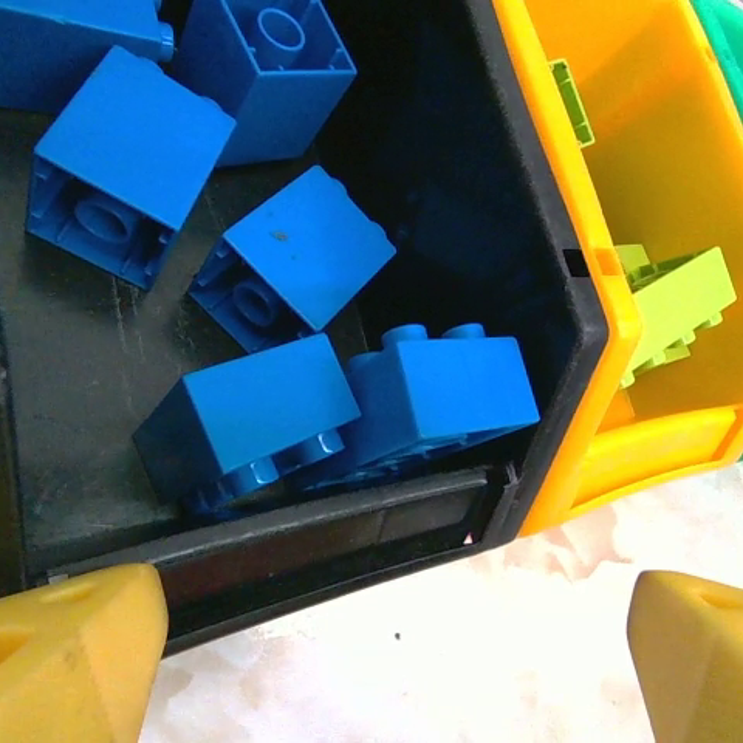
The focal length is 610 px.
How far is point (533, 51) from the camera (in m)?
0.150
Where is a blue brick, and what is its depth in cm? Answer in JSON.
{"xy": [126, 158], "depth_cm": 13.1}
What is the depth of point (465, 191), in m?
0.150
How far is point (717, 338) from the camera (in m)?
0.223
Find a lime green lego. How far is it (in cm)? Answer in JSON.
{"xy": [683, 294], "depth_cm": 18.7}
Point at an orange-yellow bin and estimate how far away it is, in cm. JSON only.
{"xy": [669, 178], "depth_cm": 23.0}
